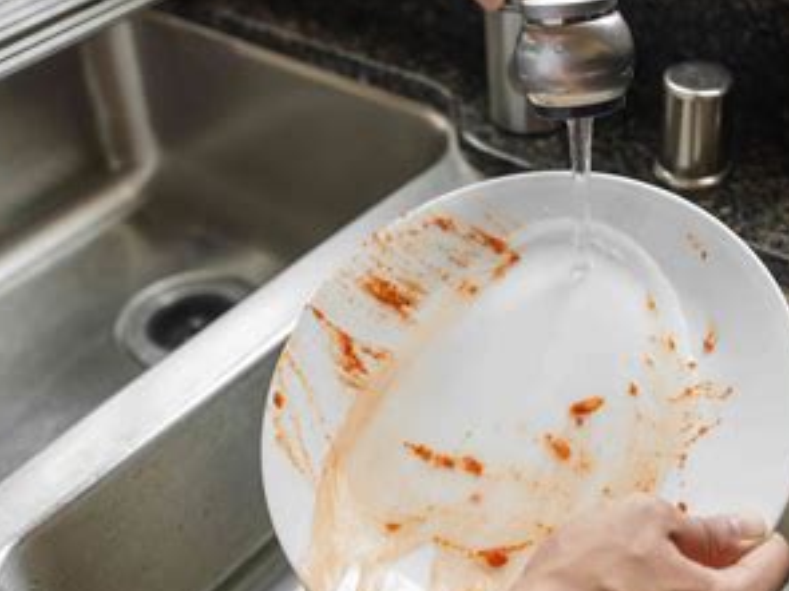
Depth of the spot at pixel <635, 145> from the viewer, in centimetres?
I'd estimate 114.0 centimetres.

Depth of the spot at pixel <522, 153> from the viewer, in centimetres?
I'd estimate 113.6 centimetres.

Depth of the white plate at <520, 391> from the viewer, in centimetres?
I'd estimate 99.3 centimetres.

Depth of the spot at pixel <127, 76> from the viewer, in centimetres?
I'd estimate 132.4 centimetres.

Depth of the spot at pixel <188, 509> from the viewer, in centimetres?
I'd estimate 103.5 centimetres.

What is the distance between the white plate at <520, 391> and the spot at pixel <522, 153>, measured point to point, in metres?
Roughly 0.193 metres.

